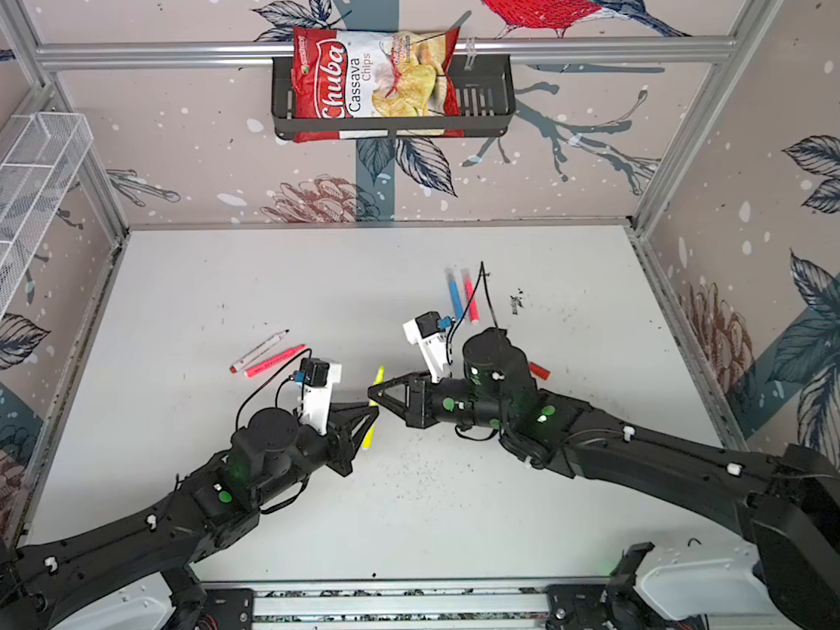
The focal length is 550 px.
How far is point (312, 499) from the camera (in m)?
0.86
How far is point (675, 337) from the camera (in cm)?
106.3
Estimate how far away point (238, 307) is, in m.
1.09
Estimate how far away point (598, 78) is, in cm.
102.8
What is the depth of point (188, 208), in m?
1.24
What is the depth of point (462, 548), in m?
0.82
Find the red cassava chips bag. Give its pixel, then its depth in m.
(340, 72), 0.891 m
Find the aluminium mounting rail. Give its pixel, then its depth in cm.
(294, 621), 75.7 cm
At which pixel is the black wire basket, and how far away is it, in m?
(486, 86), 0.961 m
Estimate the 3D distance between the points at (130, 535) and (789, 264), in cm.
96.3
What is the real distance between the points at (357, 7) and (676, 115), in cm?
65.5
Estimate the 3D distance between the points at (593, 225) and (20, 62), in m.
1.19
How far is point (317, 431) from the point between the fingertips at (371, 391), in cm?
11.3
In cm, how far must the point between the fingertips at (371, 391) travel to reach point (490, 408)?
19.0
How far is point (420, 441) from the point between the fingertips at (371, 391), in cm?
19.3
